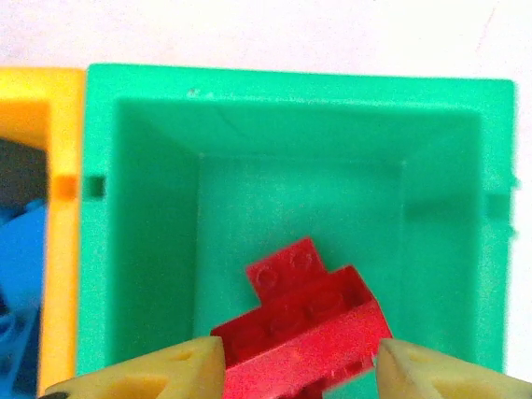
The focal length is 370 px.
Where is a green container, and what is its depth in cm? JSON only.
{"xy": [215, 167], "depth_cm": 17.6}
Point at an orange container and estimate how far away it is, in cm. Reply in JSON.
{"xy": [40, 98], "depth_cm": 10.4}
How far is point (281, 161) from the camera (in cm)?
17.5
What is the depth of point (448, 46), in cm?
17.7
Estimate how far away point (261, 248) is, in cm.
17.6
